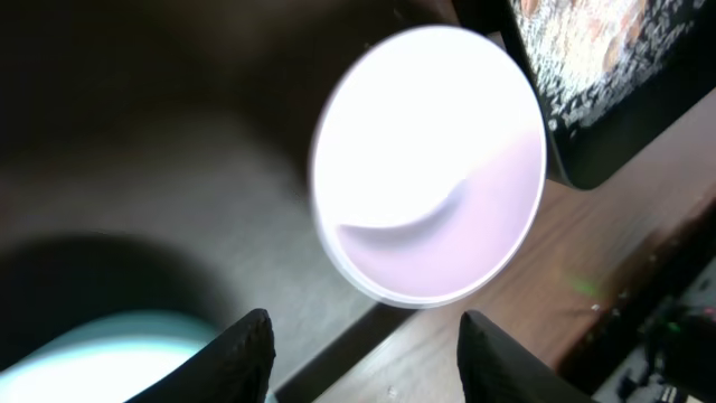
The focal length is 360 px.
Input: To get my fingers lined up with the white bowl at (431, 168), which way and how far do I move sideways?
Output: right 41 millimetres
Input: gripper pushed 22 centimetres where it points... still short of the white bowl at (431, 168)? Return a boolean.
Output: false
